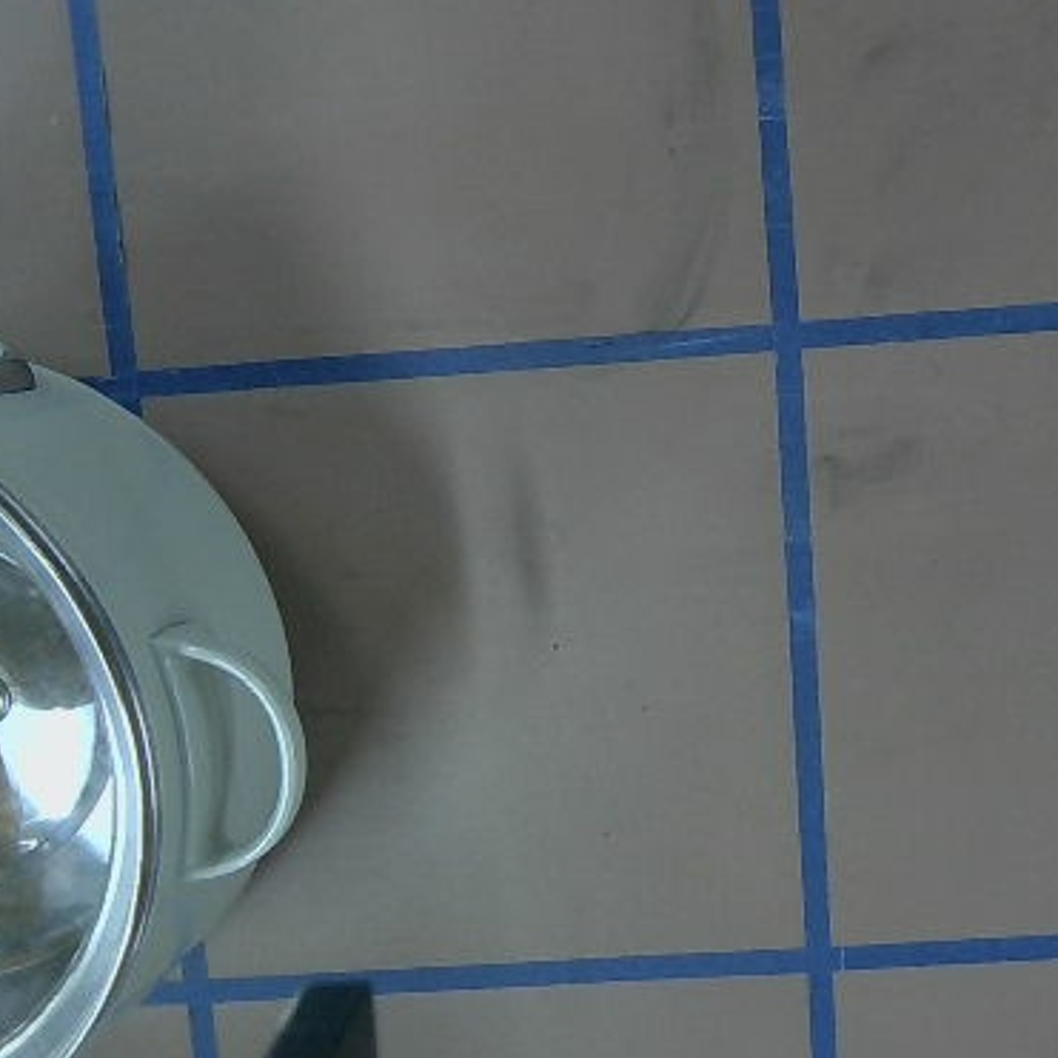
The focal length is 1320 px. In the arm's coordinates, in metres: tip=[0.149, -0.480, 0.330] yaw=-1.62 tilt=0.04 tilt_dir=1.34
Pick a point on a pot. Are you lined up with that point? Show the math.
Pot: at (223, 657)
Spot straight below the gripper: (745, 594)
Error right in the picture ≈ -0.146 m
Error up in the picture ≈ 0.003 m
Picture right, in the arm's axes = (cos(yaw), sin(yaw)) = (cos(-1.62), sin(-1.62)) = (-0.049, -0.999)
Picture up, in the arm's axes = (-sin(yaw), cos(yaw)) = (0.999, -0.049)
Move = error right * picture right + error up * picture up = -0.146 * (-0.049, -0.999) + 0.003 * (0.999, -0.049) = (0.010, 0.146) m
Target = tip + move = (0.149, -0.480) + (0.010, 0.146) = (0.159, -0.334) m
Length of the move = sqrt(0.010^2 + 0.146^2) = 0.146 m
Lined up (within 0.02 m)? 0.146 >= 0.02, so no
